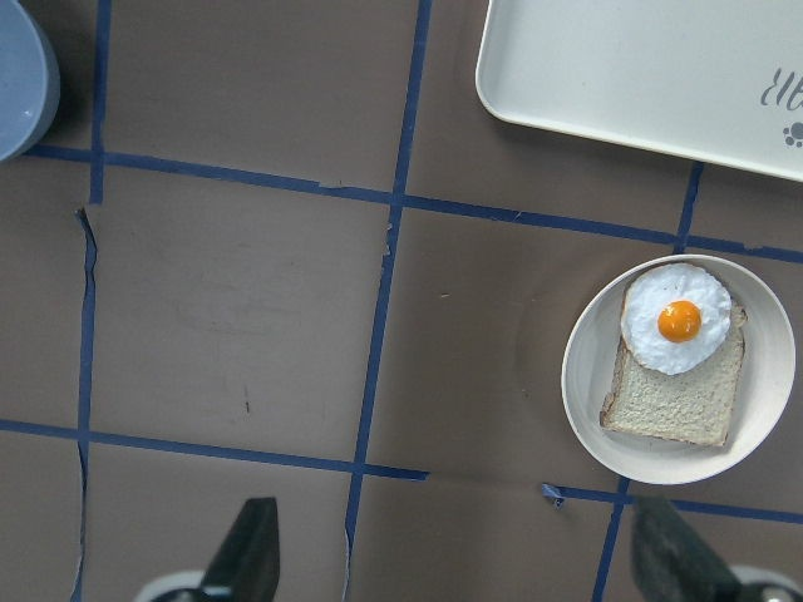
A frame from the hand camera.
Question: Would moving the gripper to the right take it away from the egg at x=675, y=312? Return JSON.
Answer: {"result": false}

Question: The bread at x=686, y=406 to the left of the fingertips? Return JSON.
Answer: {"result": false}

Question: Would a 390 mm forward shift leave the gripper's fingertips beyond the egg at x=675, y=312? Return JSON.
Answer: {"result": true}

